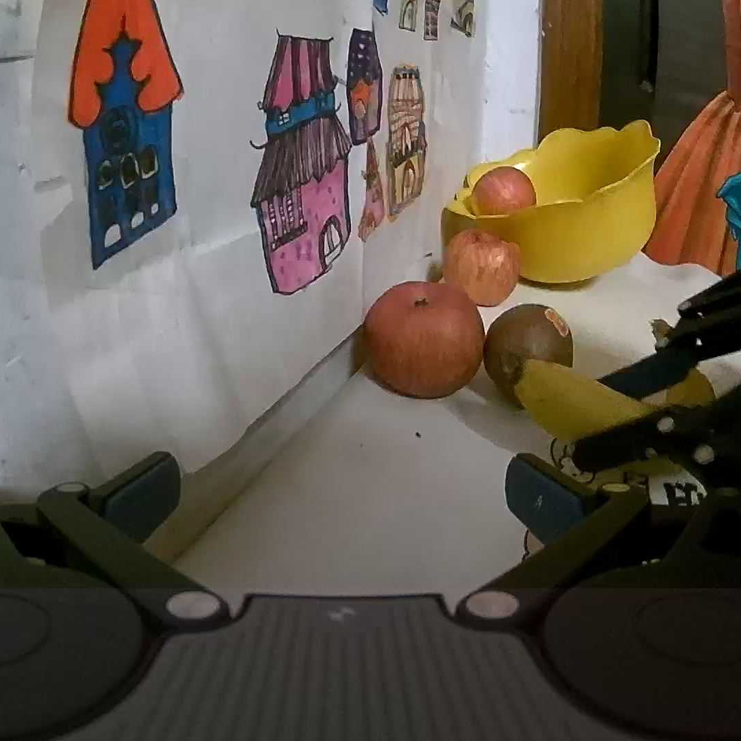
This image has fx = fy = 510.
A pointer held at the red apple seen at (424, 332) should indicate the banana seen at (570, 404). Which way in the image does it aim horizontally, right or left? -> right
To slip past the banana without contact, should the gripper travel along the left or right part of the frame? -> left
